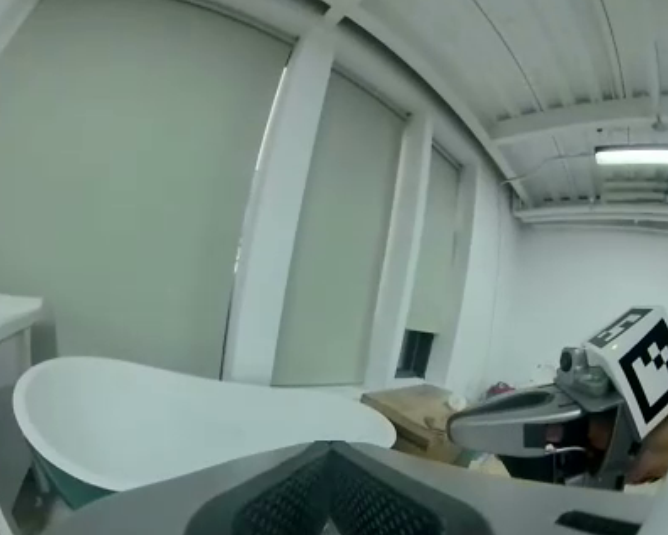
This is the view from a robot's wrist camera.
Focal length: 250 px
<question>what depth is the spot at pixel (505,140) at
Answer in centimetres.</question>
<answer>Approximately 203.9 cm.</answer>
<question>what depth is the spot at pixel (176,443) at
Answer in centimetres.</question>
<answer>Approximately 70.4 cm.</answer>
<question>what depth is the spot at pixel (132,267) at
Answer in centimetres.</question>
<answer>Approximately 94.8 cm.</answer>
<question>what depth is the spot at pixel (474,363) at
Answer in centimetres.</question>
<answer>Approximately 236.7 cm.</answer>
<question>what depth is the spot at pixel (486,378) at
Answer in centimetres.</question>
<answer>Approximately 258.1 cm.</answer>
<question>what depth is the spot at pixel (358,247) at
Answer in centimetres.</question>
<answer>Approximately 168.0 cm.</answer>
